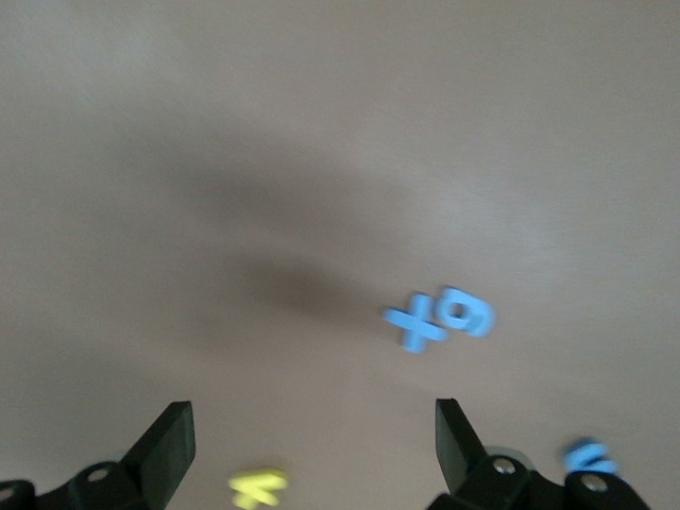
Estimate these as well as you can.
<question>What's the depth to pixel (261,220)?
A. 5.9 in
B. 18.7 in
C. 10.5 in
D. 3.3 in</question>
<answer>C. 10.5 in</answer>
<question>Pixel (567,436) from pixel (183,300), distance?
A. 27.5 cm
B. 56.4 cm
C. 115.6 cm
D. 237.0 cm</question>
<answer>A. 27.5 cm</answer>
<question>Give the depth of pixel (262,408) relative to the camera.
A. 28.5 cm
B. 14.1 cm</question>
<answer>A. 28.5 cm</answer>
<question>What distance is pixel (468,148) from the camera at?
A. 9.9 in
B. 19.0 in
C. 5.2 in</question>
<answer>A. 9.9 in</answer>
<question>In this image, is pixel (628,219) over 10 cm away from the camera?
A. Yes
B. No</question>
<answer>A. Yes</answer>
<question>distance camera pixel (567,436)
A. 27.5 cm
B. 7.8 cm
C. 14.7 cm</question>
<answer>A. 27.5 cm</answer>
